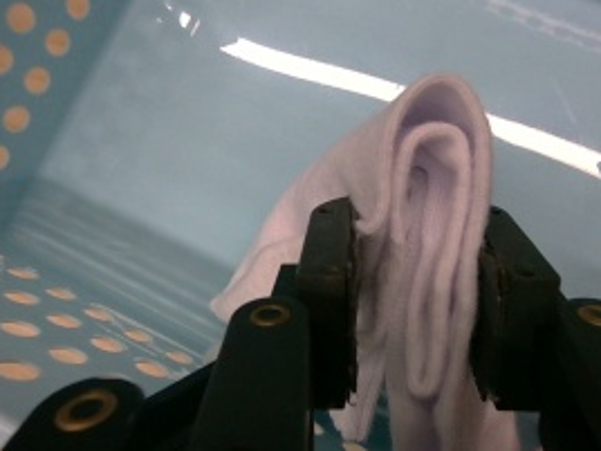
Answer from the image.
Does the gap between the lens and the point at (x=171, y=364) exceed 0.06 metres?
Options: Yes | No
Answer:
Yes
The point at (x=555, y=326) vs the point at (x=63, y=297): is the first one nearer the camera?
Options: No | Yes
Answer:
Yes
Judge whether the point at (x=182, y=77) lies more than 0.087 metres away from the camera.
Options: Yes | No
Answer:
Yes
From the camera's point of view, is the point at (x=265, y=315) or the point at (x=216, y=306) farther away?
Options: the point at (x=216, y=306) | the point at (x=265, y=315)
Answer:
the point at (x=216, y=306)
